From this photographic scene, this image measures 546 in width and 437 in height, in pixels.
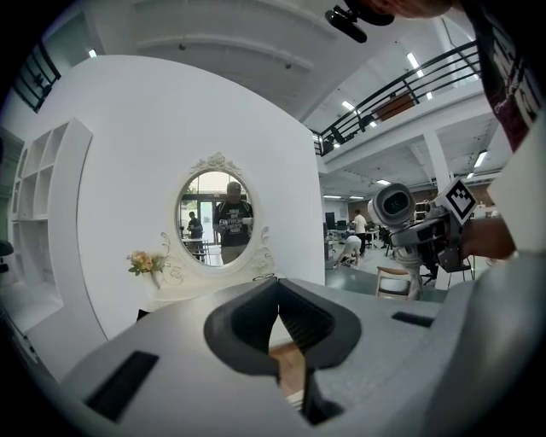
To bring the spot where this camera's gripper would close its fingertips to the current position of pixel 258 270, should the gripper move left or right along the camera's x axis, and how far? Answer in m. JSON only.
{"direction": "left", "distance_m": 0.105}

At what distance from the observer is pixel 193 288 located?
58.9 centimetres

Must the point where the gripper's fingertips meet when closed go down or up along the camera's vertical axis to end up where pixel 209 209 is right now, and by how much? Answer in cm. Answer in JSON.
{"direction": "up", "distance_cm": 9.1}

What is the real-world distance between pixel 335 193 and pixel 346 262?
259.1cm

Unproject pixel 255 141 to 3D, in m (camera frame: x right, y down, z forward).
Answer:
(-0.126, -0.509, 0.799)

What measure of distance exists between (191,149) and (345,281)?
2.81 m

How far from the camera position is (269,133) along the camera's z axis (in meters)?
0.85

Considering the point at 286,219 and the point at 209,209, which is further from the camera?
the point at 286,219

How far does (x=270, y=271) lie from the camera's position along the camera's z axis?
771 millimetres

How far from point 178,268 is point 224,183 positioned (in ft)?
1.81

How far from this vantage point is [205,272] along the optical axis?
636 millimetres

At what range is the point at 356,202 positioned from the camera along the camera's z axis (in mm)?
5261

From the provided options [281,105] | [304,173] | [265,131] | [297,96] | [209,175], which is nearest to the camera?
[209,175]

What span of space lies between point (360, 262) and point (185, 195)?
431.4cm

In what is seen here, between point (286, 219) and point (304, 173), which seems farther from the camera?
point (304, 173)

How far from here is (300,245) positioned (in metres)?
0.91

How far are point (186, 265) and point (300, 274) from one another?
0.75 metres

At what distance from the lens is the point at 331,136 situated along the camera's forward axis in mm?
3224

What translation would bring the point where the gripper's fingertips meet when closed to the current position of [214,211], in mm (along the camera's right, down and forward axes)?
(-351, -81, 595)

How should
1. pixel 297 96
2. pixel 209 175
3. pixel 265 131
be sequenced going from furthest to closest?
pixel 297 96 → pixel 265 131 → pixel 209 175

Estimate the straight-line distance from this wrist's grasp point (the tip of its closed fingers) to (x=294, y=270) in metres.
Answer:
0.84

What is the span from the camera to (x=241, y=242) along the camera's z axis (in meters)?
0.75

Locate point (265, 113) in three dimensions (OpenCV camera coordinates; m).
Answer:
(-0.066, -0.817, 0.860)

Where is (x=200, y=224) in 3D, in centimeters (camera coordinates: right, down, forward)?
(-41.2, 4.5, 66.9)

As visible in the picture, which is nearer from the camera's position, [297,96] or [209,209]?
[209,209]

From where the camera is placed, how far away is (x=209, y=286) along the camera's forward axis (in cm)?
62.8

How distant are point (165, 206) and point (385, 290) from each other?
193.0cm
